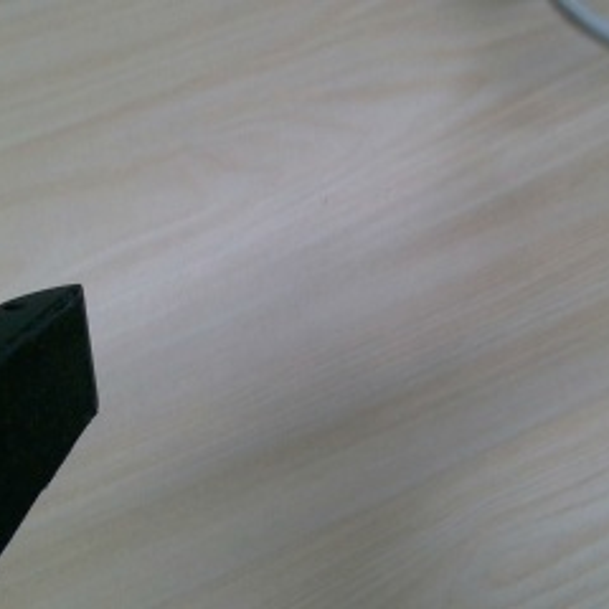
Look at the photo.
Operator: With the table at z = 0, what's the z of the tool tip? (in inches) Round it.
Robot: Around 3 inches.
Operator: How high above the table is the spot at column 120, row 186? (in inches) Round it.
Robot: Around 0 inches.
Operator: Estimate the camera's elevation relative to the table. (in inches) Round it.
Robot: Around 7 inches.
